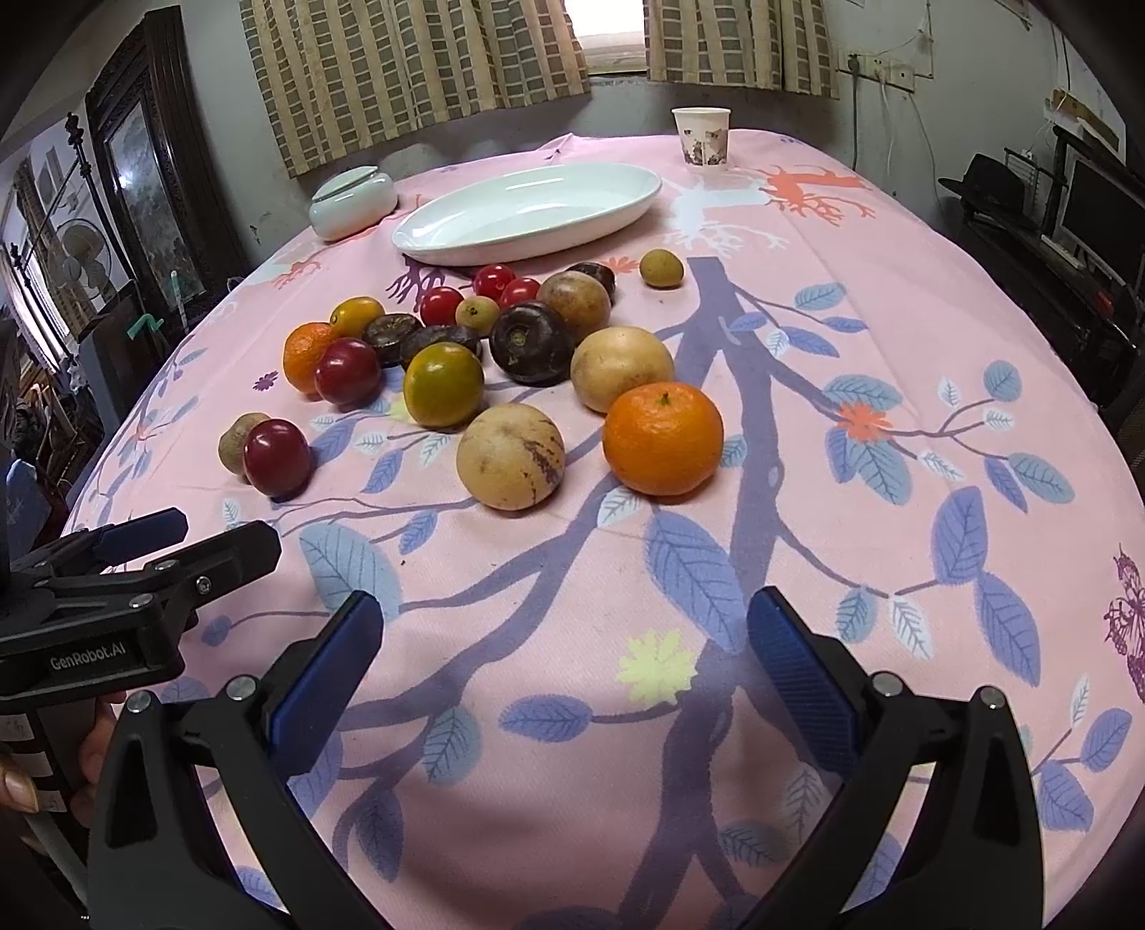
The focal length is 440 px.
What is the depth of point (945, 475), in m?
0.132
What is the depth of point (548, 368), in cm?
20.5
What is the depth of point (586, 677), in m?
0.124
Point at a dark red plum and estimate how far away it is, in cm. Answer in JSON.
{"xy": [278, 458], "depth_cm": 18.2}
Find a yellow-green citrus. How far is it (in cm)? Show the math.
Location: (442, 385)
Opposite edges: (443, 341), (443, 428)
Apparent size = 428 - 341 = 87 px
Physical size ~ 4.0 cm
Distance from the camera = focal length * physical size / apparent size = 440 * 4.0 / 87 = 20.2 cm
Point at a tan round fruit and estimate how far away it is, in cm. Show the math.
Location: (510, 456)
Opposite edges: (473, 419), (550, 496)
Apparent size = sqrt((550 - 473)**2 + (496 - 419)**2) = 109 px
Physical size ~ 3.9 cm
Distance from the camera = focal length * physical size / apparent size = 440 * 3.9 / 109 = 15.7 cm
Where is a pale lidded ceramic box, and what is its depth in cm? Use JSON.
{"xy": [353, 197], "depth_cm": 47.1}
